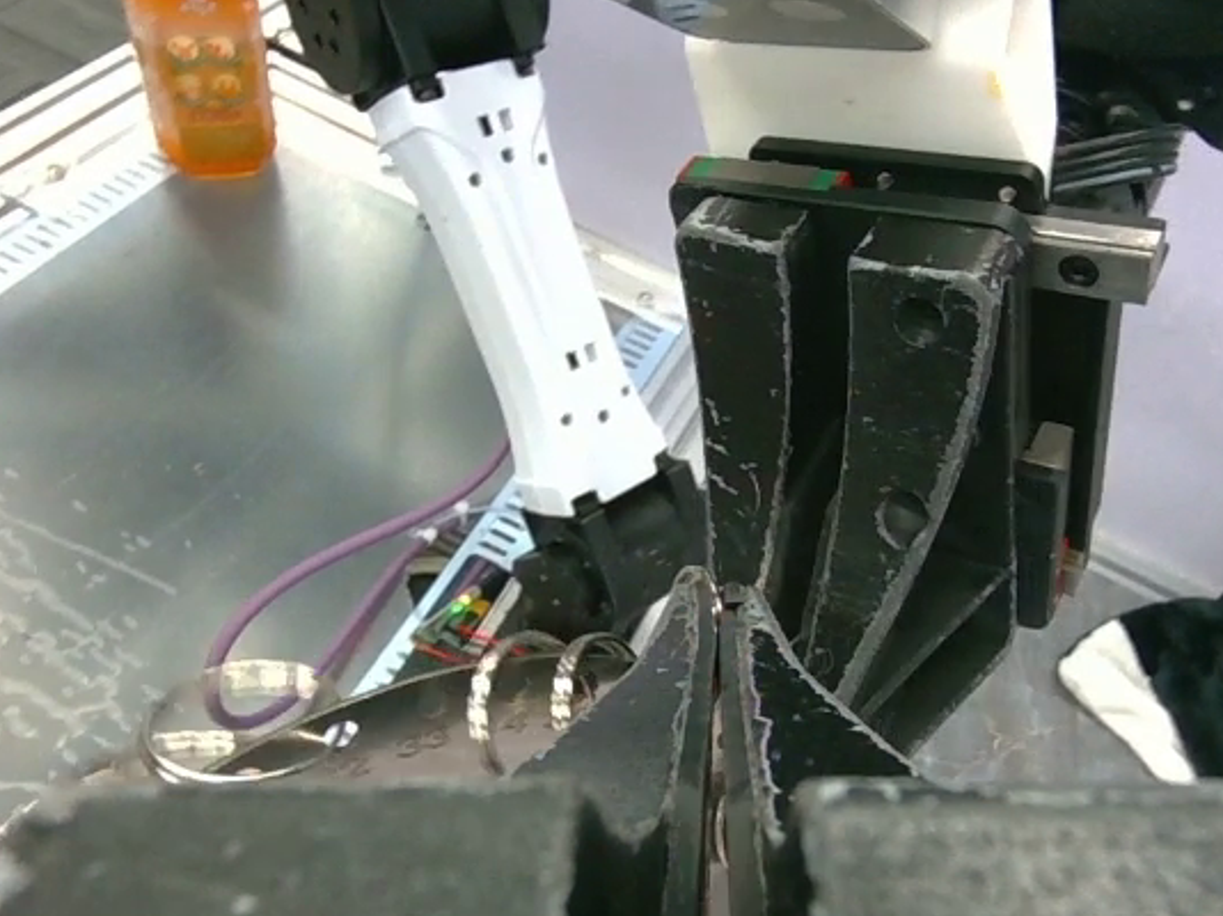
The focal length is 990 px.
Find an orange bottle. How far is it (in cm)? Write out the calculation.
Location: (218, 104)
Opposite edges: (140, 66), (264, 46)
Span in the image = √((264 − 140)² + (66 − 46)²) = 126 px
True span ≈ 7.8 cm
Depth = focal length × true span ÷ span in the image = 990 × 7.8 ÷ 126 = 61.3 cm
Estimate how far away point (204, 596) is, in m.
0.540
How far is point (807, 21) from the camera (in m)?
0.130
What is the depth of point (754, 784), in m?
0.077
